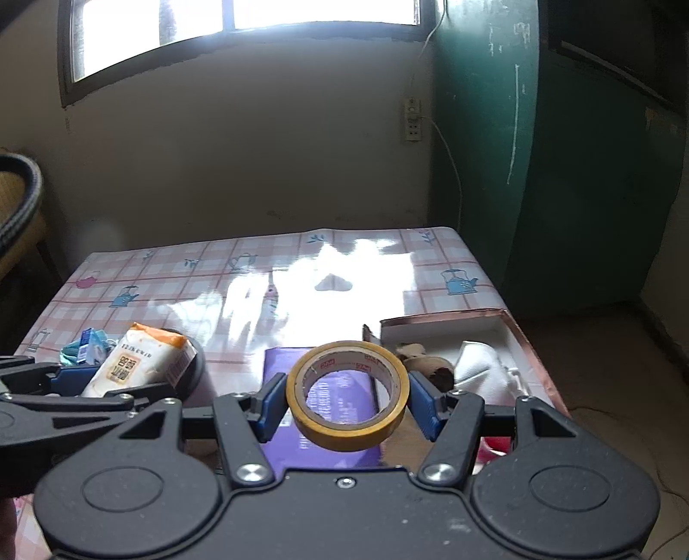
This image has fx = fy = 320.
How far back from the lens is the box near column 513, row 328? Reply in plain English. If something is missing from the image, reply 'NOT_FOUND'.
The z-distance from the camera to the box near column 513, row 328 is 36.9 cm.
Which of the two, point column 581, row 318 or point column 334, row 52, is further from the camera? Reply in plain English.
In terms of distance to the camera, between point column 581, row 318 and point column 334, row 52 the larger belongs to point column 581, row 318.
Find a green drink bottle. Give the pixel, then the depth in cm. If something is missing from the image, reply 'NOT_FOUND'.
NOT_FOUND
